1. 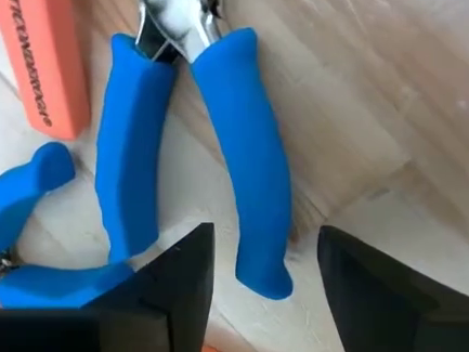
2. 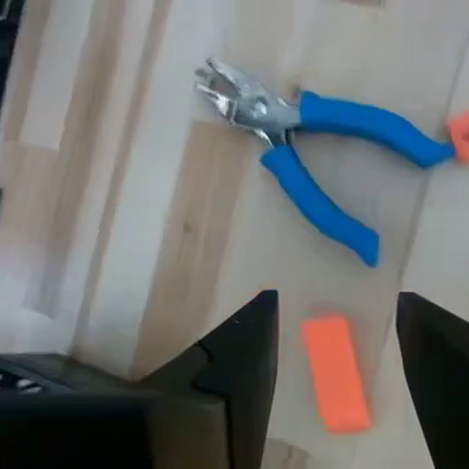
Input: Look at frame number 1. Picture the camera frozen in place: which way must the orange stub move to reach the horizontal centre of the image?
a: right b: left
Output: a
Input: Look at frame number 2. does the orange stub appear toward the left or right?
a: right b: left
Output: a
